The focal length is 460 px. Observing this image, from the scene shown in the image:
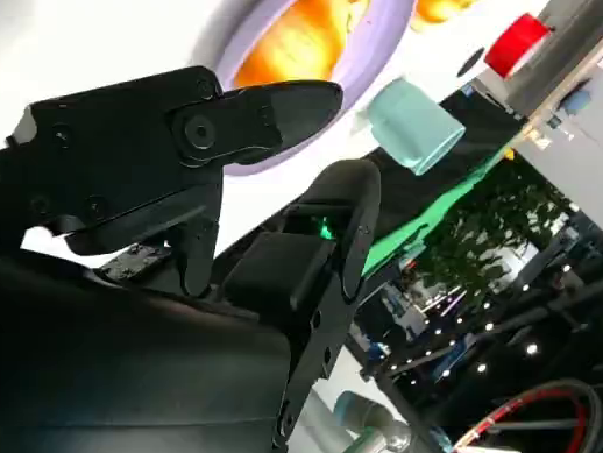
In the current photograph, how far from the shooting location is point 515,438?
4956mm

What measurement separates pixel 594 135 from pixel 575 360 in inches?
139.16

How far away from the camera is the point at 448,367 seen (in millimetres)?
5453

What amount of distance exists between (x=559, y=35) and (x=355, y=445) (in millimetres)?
1783

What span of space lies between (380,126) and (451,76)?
245 mm

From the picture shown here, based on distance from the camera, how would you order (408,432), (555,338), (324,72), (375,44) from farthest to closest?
(555,338) > (408,432) > (375,44) > (324,72)

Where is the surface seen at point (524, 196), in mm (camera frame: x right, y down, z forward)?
(1865, -254, 3811)

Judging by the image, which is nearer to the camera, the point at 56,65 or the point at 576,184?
the point at 56,65

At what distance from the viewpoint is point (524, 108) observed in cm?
200.9

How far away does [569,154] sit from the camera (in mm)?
2420

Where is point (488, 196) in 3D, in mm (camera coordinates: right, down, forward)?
(1630, -265, 3981)

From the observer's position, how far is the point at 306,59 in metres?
0.266

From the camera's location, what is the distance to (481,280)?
4.387 metres

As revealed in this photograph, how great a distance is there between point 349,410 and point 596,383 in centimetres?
432.4

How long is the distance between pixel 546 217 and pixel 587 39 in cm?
226.6

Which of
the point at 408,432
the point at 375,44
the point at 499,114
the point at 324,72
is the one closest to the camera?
the point at 324,72

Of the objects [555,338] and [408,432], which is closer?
[408,432]

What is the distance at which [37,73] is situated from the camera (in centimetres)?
19.7

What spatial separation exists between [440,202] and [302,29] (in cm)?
93.4

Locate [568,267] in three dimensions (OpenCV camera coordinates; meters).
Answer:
(2.832, 0.433, 4.818)

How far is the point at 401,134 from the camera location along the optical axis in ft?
1.701

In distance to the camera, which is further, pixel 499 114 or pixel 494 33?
pixel 499 114

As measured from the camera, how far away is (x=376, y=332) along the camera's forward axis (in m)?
3.647
